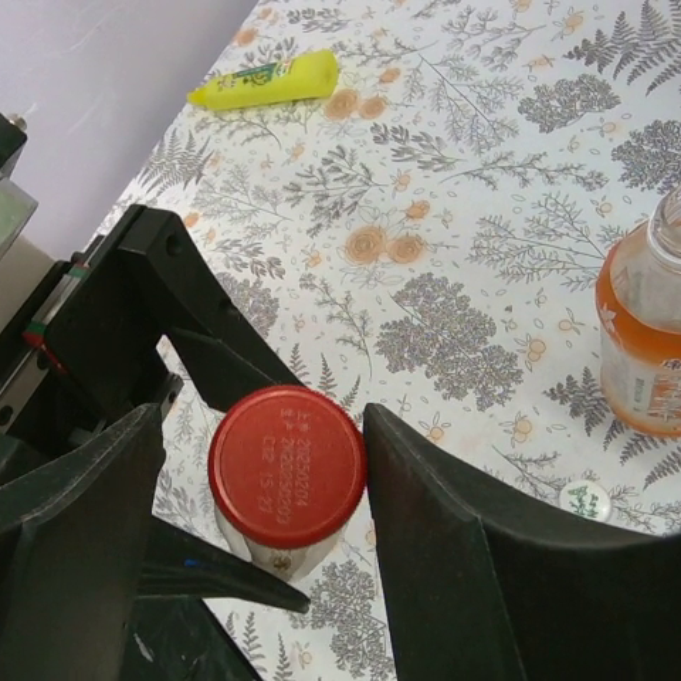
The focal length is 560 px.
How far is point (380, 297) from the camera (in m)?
0.484
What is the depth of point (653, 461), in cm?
34.3
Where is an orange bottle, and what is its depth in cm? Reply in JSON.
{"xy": [657, 284], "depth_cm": 20.3}
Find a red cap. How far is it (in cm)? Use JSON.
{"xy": [288, 453], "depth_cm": 13.6}
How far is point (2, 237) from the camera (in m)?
0.121
